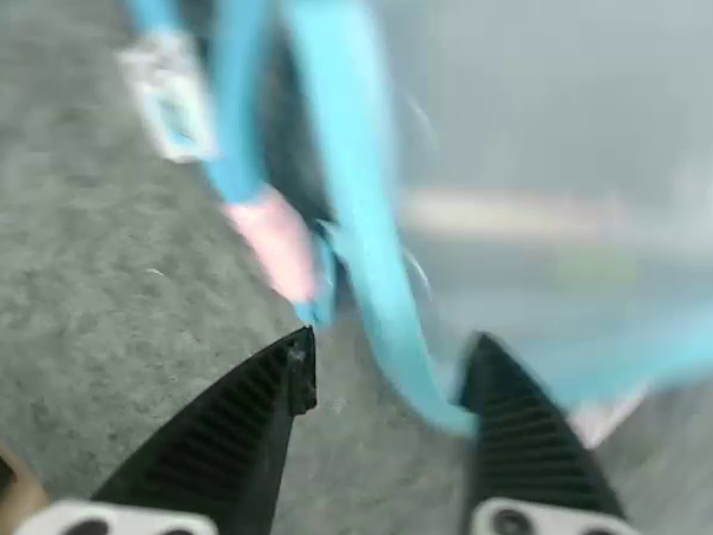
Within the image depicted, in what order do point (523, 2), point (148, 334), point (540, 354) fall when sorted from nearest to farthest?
point (523, 2)
point (148, 334)
point (540, 354)

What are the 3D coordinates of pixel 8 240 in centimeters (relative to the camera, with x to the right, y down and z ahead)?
(-9.8, -0.8, 15.2)

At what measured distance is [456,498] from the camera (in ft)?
0.666

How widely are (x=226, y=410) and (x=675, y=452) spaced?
0.192 meters

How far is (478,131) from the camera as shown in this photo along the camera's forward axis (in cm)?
15.7

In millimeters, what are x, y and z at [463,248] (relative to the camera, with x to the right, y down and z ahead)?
(34, -6, 169)

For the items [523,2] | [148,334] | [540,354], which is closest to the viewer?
[523,2]

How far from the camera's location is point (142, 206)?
0.153 m

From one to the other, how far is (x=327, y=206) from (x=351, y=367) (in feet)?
0.186

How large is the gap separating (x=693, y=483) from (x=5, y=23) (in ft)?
0.928

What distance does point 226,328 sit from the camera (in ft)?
0.557

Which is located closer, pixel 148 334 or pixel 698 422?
pixel 148 334

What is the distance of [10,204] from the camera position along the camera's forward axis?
149mm

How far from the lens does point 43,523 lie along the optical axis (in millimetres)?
70

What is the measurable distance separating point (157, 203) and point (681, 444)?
21.2 cm

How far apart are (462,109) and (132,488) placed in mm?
125

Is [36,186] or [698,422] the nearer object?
[36,186]

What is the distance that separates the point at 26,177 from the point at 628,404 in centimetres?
21.3

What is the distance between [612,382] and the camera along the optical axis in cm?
19.5

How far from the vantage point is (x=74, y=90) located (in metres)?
0.141

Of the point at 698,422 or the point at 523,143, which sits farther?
the point at 698,422

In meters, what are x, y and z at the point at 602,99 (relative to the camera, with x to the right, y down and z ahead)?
(0.073, -0.050, 0.157)

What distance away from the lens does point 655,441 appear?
206mm
